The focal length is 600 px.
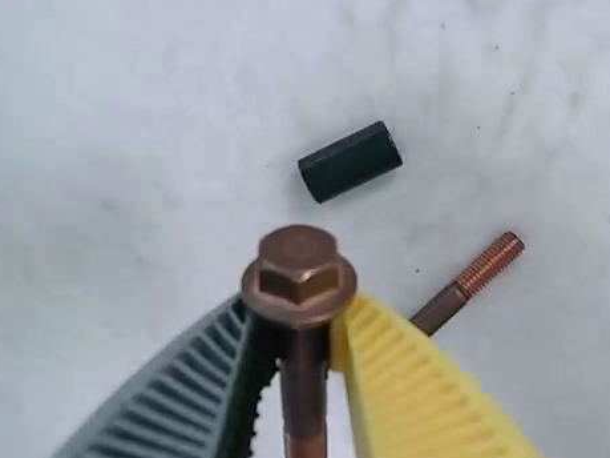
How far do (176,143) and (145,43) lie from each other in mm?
39

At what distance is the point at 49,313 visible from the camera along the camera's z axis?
238 millimetres

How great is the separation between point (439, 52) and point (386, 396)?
15.3 cm

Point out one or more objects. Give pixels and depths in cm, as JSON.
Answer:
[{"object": "copper-coloured hex-head bolt", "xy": [298, 277], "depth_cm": 10.3}, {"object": "loose black sleeve", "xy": [348, 160], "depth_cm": 20.8}]

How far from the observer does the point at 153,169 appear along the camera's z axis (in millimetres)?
230

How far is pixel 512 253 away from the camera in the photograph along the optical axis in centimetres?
21.0

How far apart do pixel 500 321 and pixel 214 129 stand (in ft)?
0.419

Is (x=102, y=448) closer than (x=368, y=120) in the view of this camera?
Yes

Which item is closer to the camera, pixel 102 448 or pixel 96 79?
pixel 102 448

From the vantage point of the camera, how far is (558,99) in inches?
8.31

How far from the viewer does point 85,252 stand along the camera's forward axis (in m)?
0.235

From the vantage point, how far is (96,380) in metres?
0.237

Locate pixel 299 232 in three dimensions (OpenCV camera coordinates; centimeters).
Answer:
(-0.1, 0.1, 11.1)

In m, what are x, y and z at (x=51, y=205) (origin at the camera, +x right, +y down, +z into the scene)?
(-0.097, -0.009, 0.235)

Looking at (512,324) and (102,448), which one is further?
(512,324)

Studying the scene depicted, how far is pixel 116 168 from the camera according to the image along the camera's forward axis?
23.1 cm

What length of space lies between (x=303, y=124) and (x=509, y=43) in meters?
0.080

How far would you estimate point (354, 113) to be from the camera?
219 millimetres
